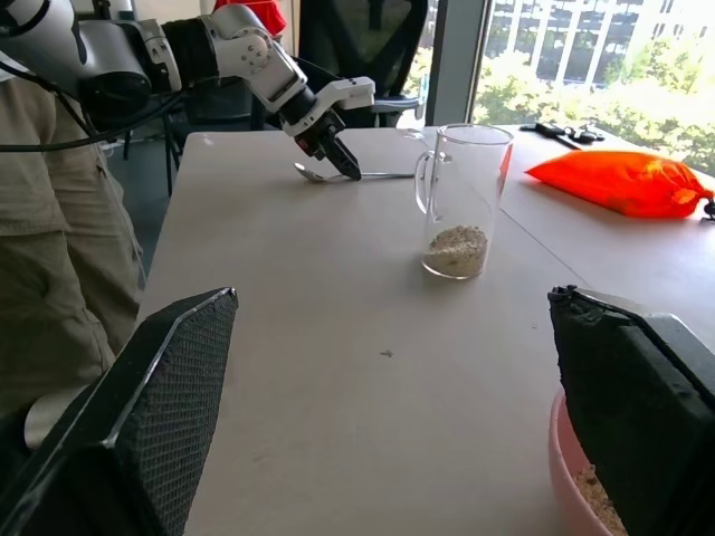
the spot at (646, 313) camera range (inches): 2.9
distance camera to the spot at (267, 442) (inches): 10.2
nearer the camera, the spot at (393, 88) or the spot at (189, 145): spot at (189, 145)
